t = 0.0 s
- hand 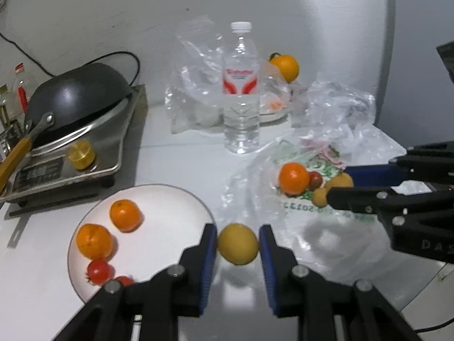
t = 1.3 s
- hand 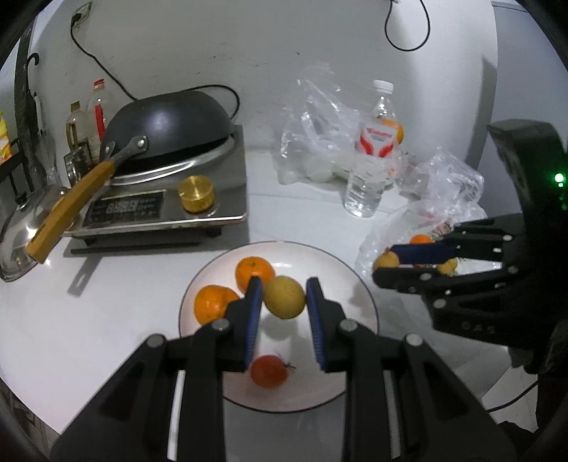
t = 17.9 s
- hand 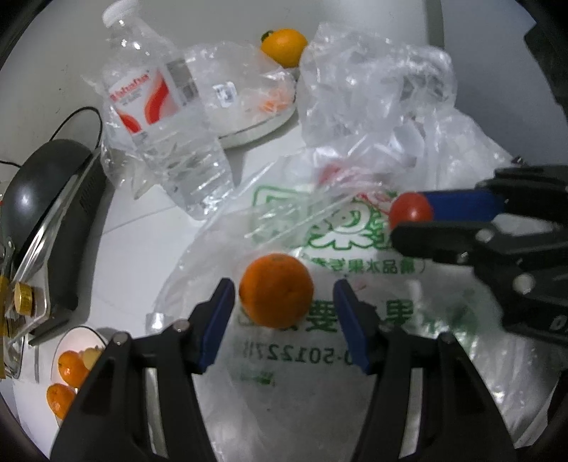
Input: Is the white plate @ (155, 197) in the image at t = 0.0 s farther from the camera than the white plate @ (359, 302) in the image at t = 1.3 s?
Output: Yes.
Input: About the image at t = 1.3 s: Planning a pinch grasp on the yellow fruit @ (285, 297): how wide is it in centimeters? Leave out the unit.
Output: 2.6
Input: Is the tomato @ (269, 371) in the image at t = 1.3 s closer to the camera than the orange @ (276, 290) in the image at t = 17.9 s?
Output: No.
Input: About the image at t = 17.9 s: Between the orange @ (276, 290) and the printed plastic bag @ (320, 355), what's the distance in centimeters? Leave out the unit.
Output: 5.4
